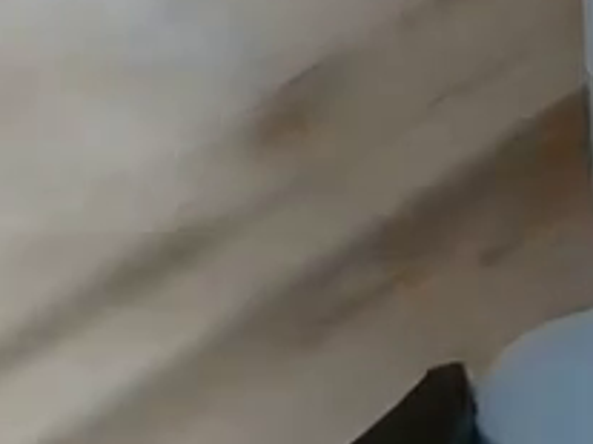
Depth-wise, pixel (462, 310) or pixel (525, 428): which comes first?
pixel (525, 428)
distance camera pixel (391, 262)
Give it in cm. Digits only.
11.0
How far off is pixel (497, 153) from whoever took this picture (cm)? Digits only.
10.4
